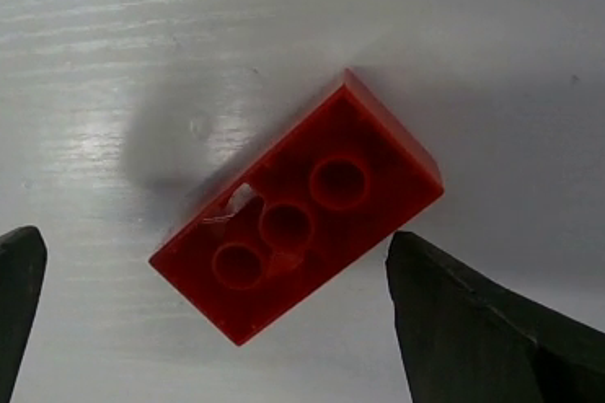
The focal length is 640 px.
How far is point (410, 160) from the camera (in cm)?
13.7
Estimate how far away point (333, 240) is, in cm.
14.6
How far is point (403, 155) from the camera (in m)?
0.136
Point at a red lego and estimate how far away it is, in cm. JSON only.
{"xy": [348, 175], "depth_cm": 14.1}
